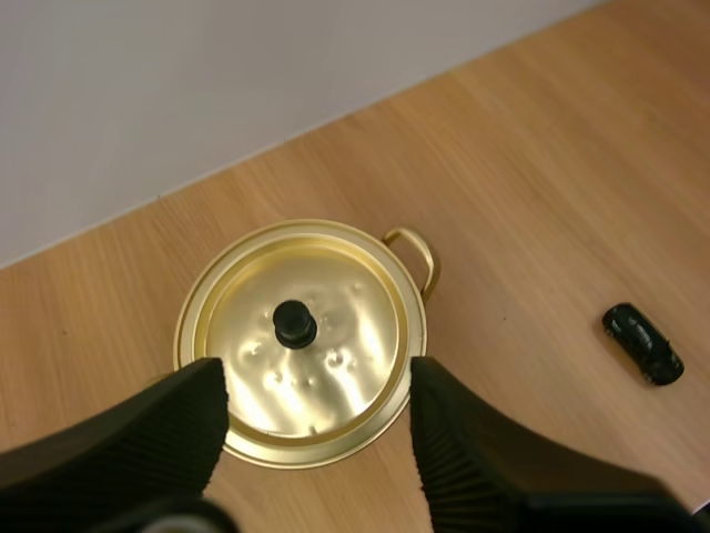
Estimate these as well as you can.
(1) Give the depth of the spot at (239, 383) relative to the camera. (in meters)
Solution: 0.280 m
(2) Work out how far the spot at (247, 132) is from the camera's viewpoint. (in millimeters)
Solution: 419 mm
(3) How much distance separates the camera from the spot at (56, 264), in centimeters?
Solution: 40.3 cm
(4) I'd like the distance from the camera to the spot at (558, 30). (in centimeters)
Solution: 50.5 cm
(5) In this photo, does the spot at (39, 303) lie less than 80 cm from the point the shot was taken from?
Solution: yes
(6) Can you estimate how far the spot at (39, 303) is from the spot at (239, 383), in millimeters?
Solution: 242 mm
